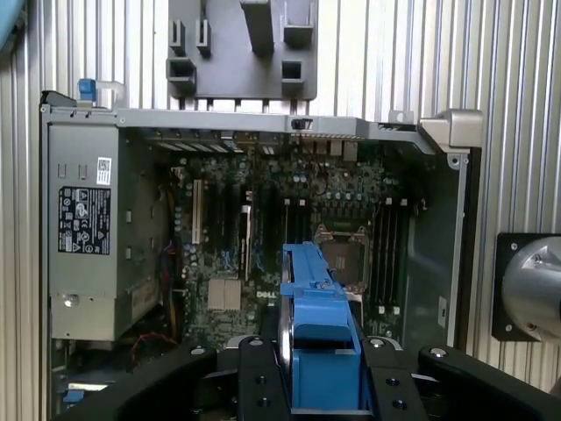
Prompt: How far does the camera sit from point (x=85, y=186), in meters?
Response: 0.33

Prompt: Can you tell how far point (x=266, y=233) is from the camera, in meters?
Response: 0.48

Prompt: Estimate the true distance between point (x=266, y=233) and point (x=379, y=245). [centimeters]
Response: 16

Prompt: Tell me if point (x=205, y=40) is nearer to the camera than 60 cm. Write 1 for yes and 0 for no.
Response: 1

